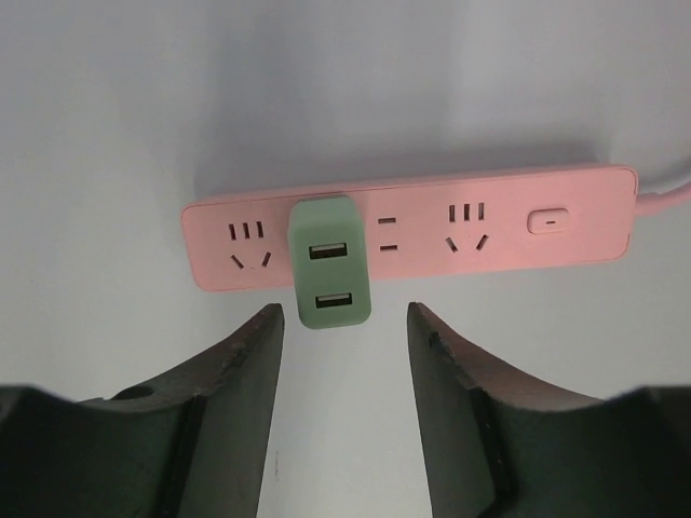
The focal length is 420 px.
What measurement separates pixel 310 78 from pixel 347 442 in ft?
0.688

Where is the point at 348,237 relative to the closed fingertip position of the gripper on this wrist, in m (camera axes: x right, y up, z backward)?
(0.001, 0.026, -0.003)

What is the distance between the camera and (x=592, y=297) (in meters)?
0.224

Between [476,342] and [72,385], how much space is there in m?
0.242

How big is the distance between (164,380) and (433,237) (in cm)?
13.3

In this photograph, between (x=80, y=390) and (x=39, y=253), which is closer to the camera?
(x=39, y=253)

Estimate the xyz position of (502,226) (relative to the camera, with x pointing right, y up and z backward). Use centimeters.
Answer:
(6.7, 1.6, -18.5)

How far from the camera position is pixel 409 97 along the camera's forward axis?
19.2 cm

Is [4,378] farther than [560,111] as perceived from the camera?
Yes

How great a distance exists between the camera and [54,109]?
0.197 m

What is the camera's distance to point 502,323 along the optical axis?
23.1cm

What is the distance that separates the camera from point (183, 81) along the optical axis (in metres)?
0.192

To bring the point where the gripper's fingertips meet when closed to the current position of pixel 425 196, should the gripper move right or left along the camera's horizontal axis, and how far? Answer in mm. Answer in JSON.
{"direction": "right", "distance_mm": 35}

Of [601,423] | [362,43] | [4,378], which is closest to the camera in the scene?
[601,423]

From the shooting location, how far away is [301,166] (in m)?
0.204

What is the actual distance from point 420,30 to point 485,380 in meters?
0.160

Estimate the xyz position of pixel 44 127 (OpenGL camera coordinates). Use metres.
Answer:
(-0.146, 0.065, -0.200)

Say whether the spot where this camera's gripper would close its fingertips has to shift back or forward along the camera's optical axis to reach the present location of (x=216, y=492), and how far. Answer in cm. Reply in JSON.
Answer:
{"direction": "back", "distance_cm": 7.3}

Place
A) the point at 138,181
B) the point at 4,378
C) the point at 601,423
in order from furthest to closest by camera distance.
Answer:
the point at 4,378, the point at 138,181, the point at 601,423

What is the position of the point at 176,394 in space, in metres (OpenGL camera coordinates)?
(-0.030, -0.023, -0.072)

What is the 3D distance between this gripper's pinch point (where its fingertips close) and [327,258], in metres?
0.021

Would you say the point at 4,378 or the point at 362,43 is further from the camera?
the point at 4,378

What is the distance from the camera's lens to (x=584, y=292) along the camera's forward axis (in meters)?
0.223

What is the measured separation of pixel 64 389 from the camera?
254mm

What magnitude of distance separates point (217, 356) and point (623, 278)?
8.45 inches

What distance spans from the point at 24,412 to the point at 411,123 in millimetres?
186

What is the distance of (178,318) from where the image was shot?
0.235m
